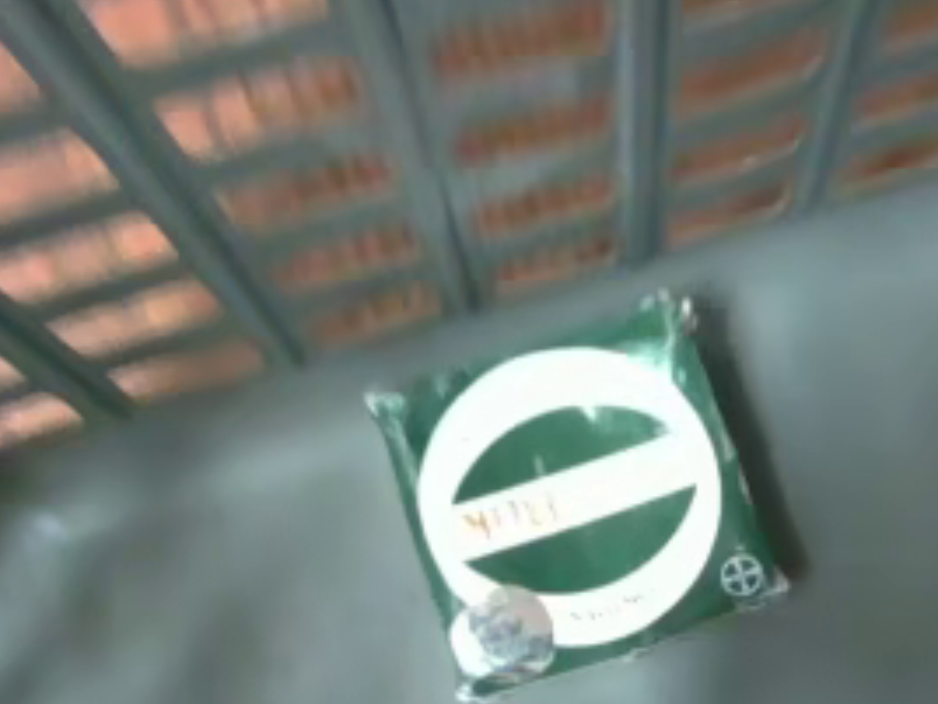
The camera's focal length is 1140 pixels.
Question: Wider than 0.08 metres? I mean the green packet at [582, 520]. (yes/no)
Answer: No.

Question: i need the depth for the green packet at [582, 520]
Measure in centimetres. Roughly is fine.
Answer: 21 centimetres.

